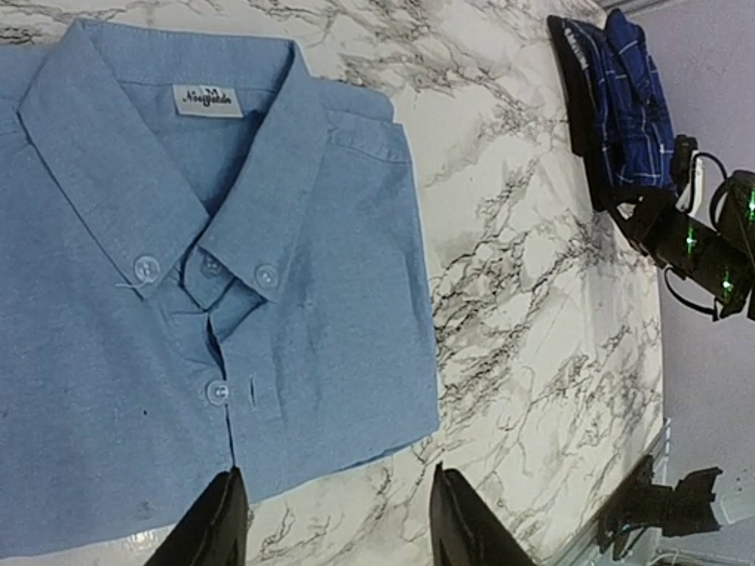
To keep the collar in the shot while discarding one half, right or left, which half goes?
=> right
On which side of the collar, left or right as the camera sees it, should a brace go so it doesn't tip when the gripper pushes it sideways?
=> left
